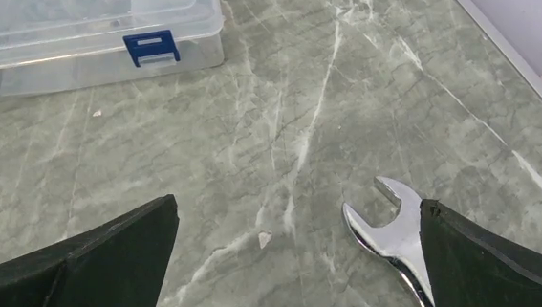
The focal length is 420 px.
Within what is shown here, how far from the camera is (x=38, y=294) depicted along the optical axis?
80 millimetres

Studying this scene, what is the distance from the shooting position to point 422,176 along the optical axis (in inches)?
9.11

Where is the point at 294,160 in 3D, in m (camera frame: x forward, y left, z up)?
(0.243, -0.014, -0.004)

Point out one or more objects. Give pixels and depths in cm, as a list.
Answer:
- chrome wrench (388, 232): 21.0 cm

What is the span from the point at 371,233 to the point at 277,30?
16.3cm

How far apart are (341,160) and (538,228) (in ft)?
0.373

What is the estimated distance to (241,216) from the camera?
0.746 ft

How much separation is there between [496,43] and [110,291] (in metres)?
0.288

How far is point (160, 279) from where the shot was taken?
139 millimetres

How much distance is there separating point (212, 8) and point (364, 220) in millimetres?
152

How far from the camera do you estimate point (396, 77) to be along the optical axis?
0.269m

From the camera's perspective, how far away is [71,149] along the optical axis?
0.257 meters

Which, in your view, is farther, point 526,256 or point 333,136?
point 333,136

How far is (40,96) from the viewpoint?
0.280 metres

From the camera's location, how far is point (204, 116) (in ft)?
0.863

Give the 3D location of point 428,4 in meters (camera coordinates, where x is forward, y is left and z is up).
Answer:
(0.304, -0.120, 0.113)

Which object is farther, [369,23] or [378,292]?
[369,23]

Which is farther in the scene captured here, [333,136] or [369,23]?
[369,23]
